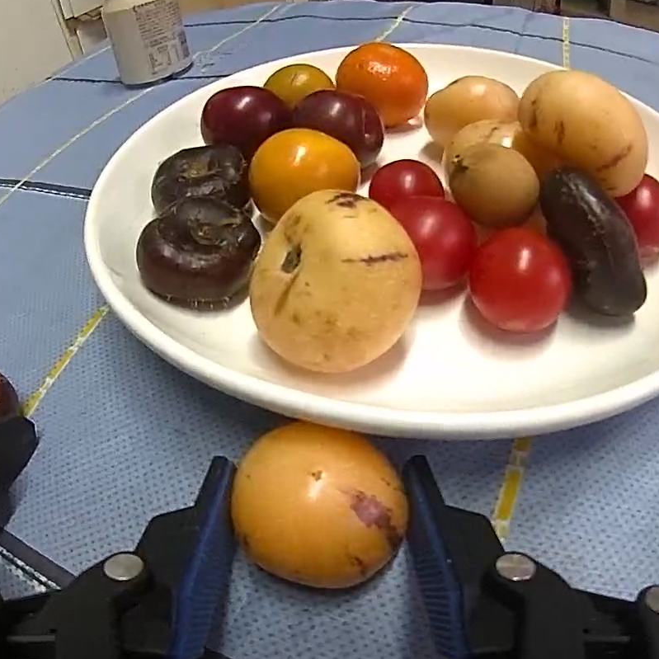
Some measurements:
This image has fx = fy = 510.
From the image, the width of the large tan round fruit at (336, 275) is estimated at 4 cm.
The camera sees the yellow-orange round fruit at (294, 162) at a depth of 16 cm.
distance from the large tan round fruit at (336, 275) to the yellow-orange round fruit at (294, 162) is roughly 7 cm
